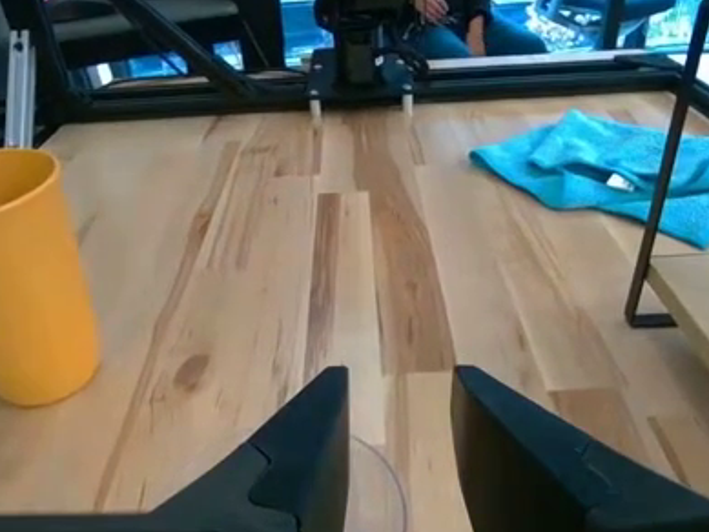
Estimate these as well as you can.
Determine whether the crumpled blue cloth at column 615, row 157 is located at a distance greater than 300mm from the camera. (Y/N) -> Y
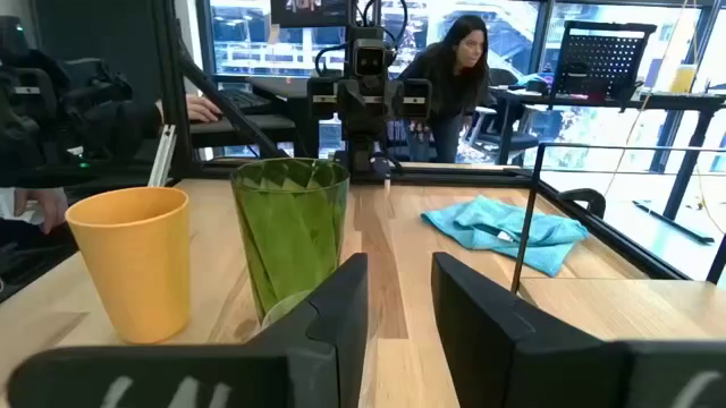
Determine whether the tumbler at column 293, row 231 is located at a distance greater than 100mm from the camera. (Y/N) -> Y
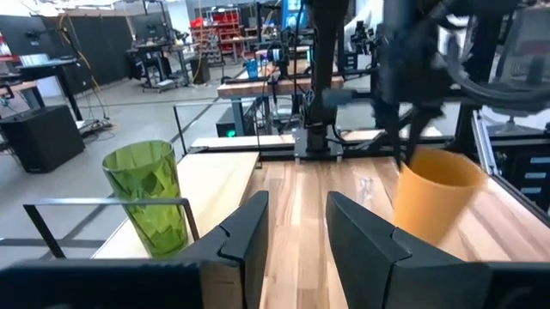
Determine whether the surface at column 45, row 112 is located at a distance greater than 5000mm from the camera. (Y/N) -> N
